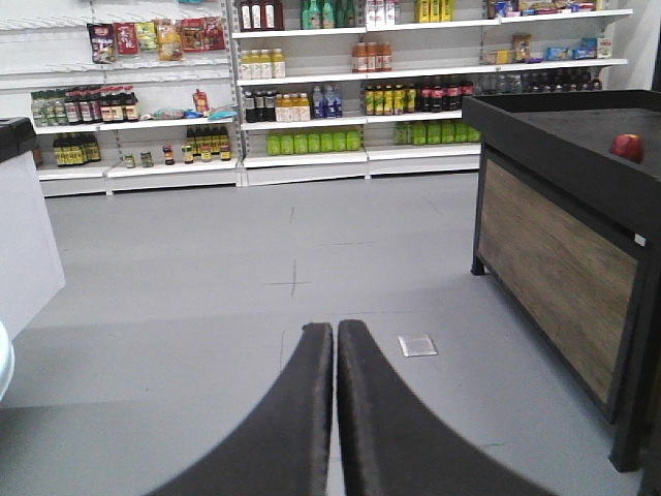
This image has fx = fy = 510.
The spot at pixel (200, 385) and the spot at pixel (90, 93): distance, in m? Roughly 2.740 m in a straight line.
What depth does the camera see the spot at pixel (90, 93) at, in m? Roughly 3.590 m.
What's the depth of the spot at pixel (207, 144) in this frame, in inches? Roughly 149.0 in from the viewpoint.
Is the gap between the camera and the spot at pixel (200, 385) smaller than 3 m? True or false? true
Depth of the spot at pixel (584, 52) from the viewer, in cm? Estimated at 373.0 cm.
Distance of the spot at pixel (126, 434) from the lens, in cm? It's roughly 144.9 cm from the lens.
